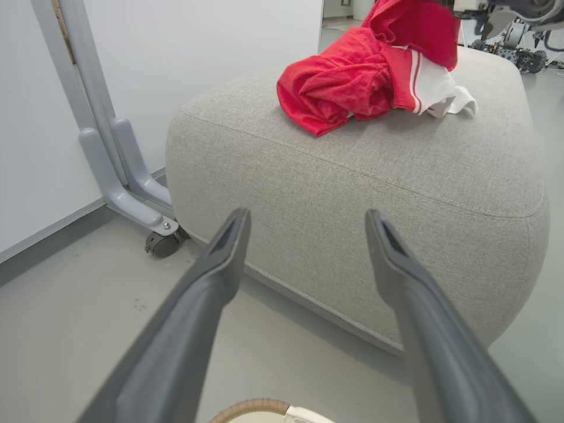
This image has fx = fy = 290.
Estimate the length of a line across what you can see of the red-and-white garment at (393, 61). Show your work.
Physical size ≈ 22.5 cm
Endpoints: (279, 77), (457, 53)
Apparent size = √((457 - 279)² + (77 - 53)²) = 180 px
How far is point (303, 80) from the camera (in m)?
0.354
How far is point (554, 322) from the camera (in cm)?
59.8
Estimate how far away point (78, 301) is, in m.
0.570
